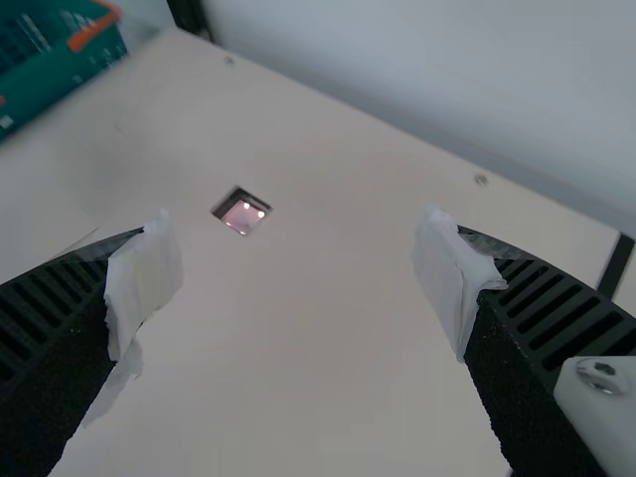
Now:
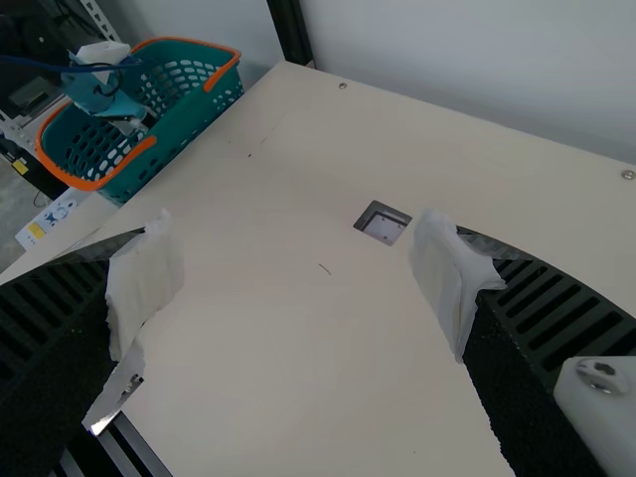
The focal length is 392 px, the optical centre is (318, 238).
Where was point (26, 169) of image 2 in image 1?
out of view
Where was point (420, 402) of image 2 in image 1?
[248, 401]
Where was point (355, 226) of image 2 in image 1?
[214, 212]
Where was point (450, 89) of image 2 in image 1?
[336, 77]
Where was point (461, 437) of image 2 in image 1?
[281, 437]
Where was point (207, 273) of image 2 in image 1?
[47, 254]
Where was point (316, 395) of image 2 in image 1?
[143, 390]
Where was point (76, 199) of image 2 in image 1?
out of view
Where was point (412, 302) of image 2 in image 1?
[258, 296]
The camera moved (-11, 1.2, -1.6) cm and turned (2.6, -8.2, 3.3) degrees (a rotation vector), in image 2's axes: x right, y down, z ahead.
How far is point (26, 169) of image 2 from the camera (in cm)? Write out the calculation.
Match in image 1: out of view, so can't triangulate
Estimated depth ≈ 100.7 cm
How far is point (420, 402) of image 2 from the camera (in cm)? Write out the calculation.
Match in image 1: (248, 401)
Lens distortion: small
Without the rotation = (248, 401) rotated by (-2.6, 8.2, -3.3) degrees = (314, 422)
Disparity in x = 314 − 420 = -106 px
Pixels from centre = 314 − 318 = -4 px
Depth = (focal length × move right − pixels from centre × move ahead) / disparity = (392 × (-11) − (-4) × (-1.6)) / (-106) = (-4312 − 6.4) / (-106) = -4318.4 / (-106) = 40.7 cm
